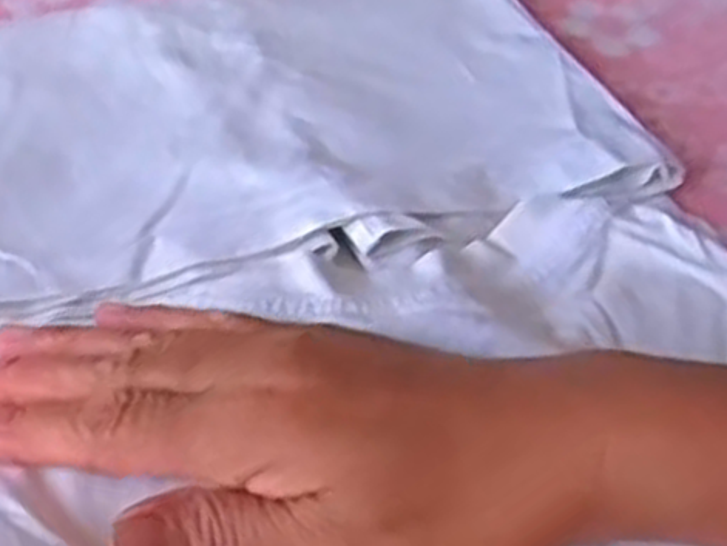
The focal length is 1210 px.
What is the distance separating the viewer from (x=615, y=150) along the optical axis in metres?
0.462

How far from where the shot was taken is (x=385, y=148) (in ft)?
1.487

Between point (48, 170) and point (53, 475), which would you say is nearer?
point (53, 475)

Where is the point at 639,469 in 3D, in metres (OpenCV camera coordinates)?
(0.065, 0.047, 0.299)

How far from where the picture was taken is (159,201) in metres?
0.421

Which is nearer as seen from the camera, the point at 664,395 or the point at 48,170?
the point at 664,395

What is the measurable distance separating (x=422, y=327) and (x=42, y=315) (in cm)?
11.9

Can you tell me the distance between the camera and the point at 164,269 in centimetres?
39.6

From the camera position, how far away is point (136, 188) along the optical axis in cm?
42.5

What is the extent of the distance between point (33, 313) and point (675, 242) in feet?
0.706

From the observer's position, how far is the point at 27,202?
0.414 metres

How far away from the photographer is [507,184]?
45.2cm

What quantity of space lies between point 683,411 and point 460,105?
211mm

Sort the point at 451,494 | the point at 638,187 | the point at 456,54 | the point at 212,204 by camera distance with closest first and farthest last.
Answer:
the point at 451,494 → the point at 212,204 → the point at 638,187 → the point at 456,54

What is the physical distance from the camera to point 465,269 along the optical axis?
40.5cm

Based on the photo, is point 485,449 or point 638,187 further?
point 638,187

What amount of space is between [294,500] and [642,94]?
0.976 ft

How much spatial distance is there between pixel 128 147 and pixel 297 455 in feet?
0.618

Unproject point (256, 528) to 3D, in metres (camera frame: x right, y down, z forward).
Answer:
(-0.026, 0.063, 0.293)

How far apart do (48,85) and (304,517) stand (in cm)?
24.4

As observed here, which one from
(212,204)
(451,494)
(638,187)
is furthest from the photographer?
(638,187)

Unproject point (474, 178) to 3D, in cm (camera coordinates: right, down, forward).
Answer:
(3.9, -3.4, 44.8)

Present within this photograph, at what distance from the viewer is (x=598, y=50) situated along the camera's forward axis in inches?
21.62
